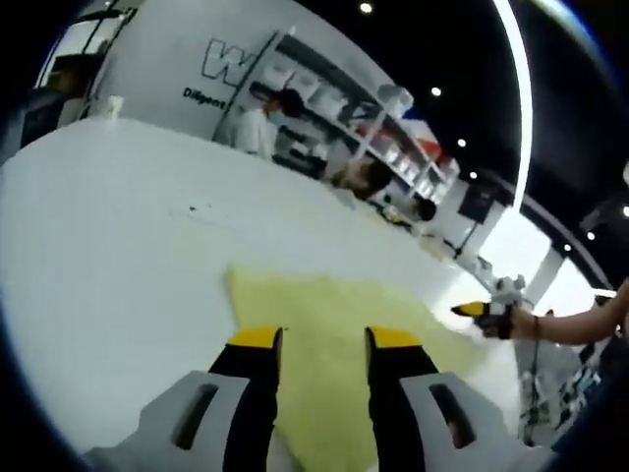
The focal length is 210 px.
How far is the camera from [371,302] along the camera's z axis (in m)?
0.30

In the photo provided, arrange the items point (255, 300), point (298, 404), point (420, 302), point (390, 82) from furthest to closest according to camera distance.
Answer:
point (390, 82) > point (420, 302) > point (255, 300) > point (298, 404)

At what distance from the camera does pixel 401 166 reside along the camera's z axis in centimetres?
299.4

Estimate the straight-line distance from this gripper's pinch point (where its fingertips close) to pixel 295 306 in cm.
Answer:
9.4

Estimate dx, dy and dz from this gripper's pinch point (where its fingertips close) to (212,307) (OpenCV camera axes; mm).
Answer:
(-90, 11, 32)

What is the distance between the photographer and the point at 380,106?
2.18m

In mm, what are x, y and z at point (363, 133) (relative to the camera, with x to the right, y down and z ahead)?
(610, -1442, 2633)

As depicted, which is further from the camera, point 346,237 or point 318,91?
point 318,91

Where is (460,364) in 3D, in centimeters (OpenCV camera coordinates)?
(24.5, 22.2, 24.9)

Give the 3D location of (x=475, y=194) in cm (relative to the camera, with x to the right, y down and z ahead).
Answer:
(163.6, -44.2, 171.8)

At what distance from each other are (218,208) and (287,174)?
1.939ft

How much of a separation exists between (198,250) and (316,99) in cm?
223.5

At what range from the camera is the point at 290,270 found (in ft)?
0.88

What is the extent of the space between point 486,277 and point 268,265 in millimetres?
3962

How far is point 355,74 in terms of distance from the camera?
91.24 inches

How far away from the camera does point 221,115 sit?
6.343 feet

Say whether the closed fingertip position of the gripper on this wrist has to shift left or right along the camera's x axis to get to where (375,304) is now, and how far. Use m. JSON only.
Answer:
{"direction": "right", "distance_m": 0.089}

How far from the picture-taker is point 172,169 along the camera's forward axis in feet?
1.07

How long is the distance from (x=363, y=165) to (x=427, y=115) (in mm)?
3056

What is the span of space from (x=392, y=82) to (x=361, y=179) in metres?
2.41

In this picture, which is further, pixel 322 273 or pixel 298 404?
pixel 322 273

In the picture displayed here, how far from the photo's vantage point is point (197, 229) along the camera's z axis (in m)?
0.23

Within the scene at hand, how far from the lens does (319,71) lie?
1955 millimetres

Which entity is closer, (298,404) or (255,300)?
(298,404)

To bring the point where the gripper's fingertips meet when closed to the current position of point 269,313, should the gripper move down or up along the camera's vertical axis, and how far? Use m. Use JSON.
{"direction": "down", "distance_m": 0.023}

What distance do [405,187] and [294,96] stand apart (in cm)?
319.3

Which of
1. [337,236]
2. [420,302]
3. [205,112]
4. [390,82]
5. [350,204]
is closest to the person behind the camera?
[420,302]
